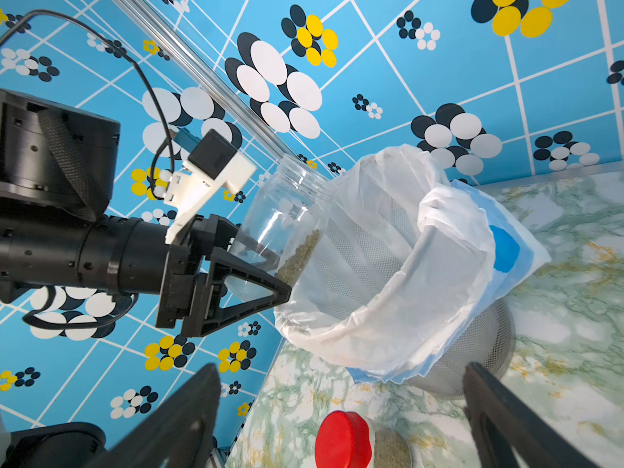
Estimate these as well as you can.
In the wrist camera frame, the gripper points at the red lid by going down.
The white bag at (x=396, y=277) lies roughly 12.2cm from the fingertips.
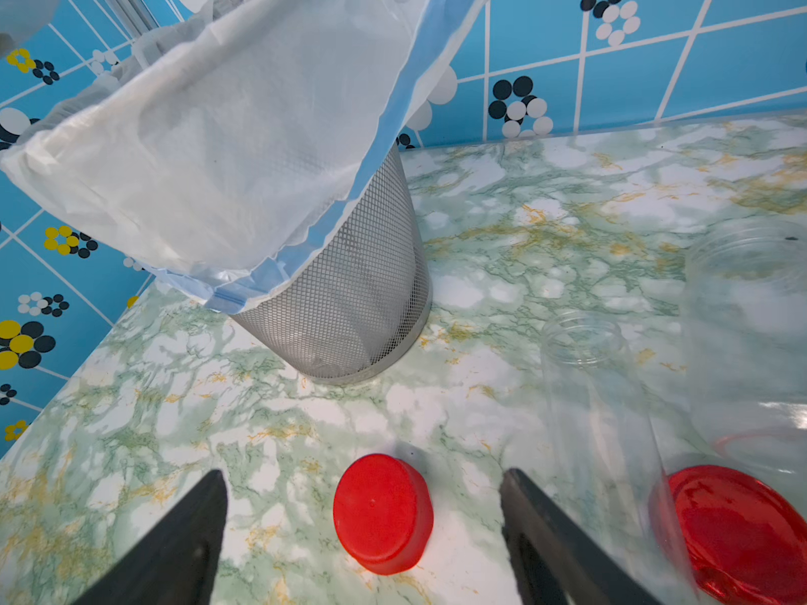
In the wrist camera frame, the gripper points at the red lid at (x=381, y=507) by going down.
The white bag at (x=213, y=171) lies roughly 13.4cm from the fingertips.
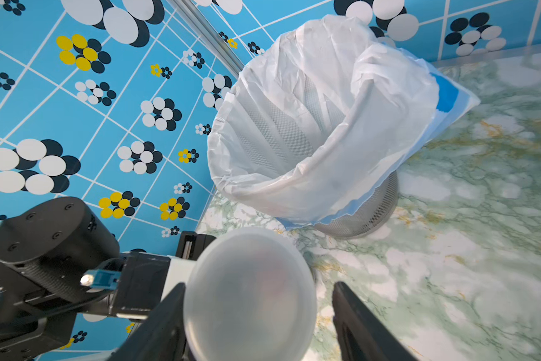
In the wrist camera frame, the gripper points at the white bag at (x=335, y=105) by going up.
